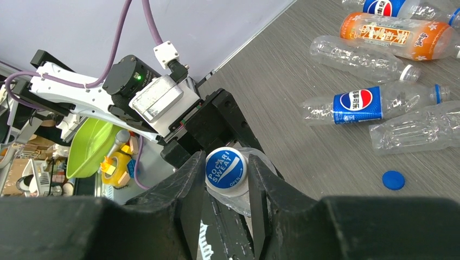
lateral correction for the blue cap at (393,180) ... Right: 10.4 inches.
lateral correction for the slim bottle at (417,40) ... Right: 12.4 inches.
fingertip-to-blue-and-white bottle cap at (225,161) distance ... 0.3 inches.
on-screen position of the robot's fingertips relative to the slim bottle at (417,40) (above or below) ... Below.
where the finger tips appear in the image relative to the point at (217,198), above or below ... Above.
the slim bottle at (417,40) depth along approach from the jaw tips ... 11.1 inches.
